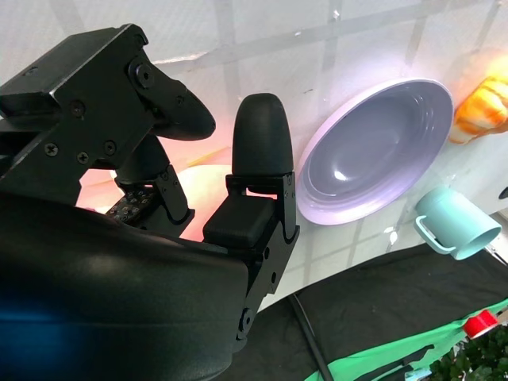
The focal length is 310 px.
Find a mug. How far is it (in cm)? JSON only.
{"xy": [456, 222], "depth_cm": 44.5}
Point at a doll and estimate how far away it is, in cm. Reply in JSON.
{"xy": [198, 178], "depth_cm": 28.0}
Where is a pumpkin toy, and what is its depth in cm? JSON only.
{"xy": [479, 107], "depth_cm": 34.1}
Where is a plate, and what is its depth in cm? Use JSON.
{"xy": [376, 150], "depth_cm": 36.6}
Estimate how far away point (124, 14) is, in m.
0.186
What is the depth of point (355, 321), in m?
0.803
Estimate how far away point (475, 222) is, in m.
0.429
